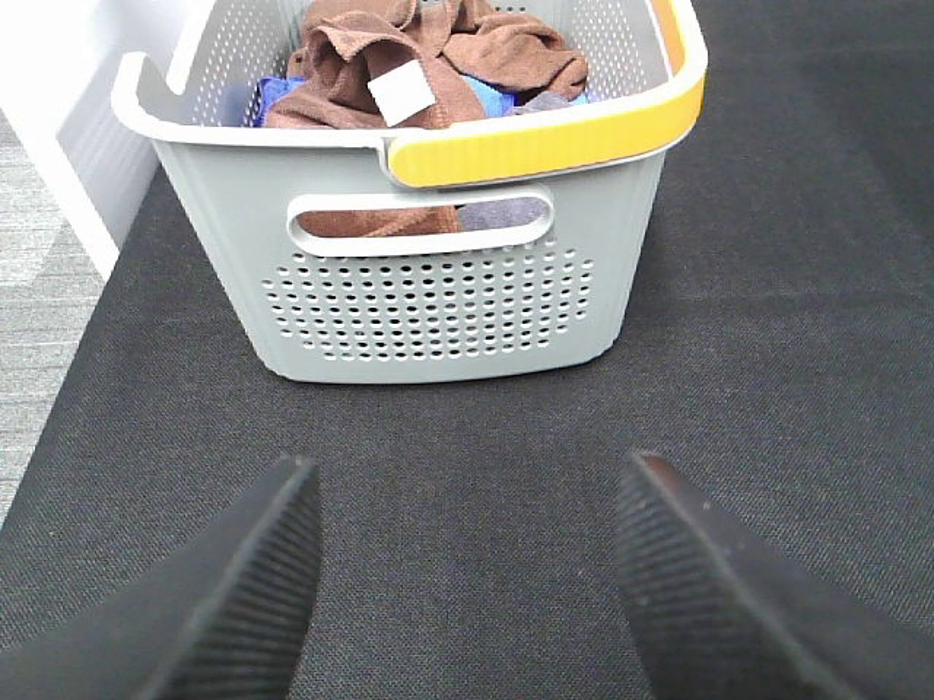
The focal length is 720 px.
Lining the jaws up with the reddish-brown towel at 383,66 requires a translation of 4.2cm left and 6.0cm up.
In the gripper's forward direction, the gap from the tips to the reddish-brown towel at 383,66 measures 34.3cm.
